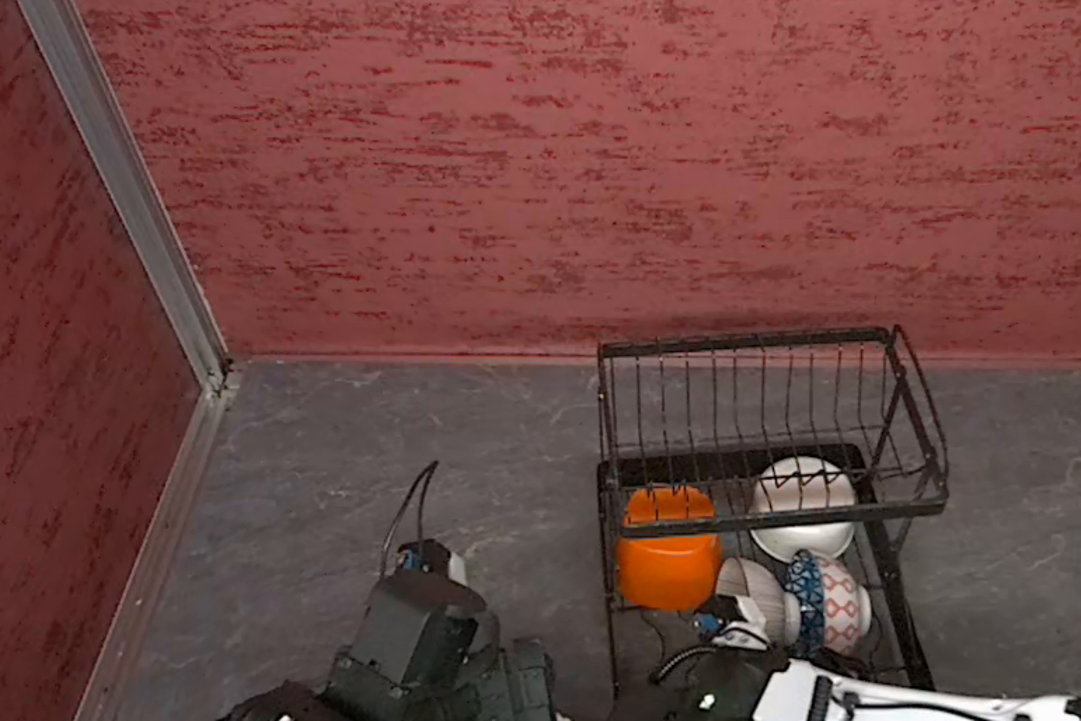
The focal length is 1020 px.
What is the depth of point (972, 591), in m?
1.041
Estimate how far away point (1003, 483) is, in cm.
113.1
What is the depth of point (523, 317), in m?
1.220
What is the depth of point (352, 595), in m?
1.025
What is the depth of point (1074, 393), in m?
1.224
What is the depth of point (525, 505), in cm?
110.4
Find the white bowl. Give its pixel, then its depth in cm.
(827, 540), 101.1 cm
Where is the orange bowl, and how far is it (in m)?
(670, 571), 0.972 m
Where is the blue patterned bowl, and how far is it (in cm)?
(833, 605), 89.3 cm
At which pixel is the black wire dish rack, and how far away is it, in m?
(745, 484), 1.090 m
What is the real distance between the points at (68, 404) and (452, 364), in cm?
42.5
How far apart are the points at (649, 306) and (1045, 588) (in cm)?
54.0
